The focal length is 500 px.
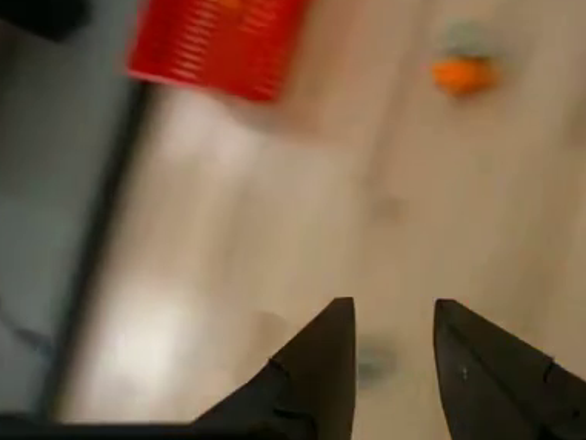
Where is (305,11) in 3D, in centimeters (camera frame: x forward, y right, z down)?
(35.4, 1.0, -14.6)

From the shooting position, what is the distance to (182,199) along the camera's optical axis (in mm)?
404

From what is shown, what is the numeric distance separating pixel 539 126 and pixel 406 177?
77 mm

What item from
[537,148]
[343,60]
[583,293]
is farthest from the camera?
[343,60]

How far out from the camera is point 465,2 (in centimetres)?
28.3

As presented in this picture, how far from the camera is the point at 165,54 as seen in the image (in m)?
0.392

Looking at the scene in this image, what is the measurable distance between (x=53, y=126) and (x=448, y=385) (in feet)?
8.166

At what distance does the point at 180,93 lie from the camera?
0.427 meters

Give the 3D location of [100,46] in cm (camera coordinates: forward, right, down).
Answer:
(217.9, -78.7, -71.5)

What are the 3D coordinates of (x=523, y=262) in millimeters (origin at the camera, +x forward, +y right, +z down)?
(239, 116, 21)

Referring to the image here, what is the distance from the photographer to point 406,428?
10.30 inches

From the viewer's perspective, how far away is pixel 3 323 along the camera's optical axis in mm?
2276

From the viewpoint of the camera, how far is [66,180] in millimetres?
2161

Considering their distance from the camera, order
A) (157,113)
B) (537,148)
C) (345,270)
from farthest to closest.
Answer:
(157,113) > (345,270) > (537,148)

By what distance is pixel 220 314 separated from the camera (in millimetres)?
358

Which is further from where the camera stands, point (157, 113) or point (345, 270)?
point (157, 113)

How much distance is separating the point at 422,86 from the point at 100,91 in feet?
6.776

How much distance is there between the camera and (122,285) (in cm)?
43.2

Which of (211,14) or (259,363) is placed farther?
(211,14)

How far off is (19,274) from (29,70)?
0.980 metres

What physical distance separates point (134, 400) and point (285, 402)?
377mm

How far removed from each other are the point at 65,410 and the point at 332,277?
0.966 feet

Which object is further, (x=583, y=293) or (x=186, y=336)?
(x=186, y=336)
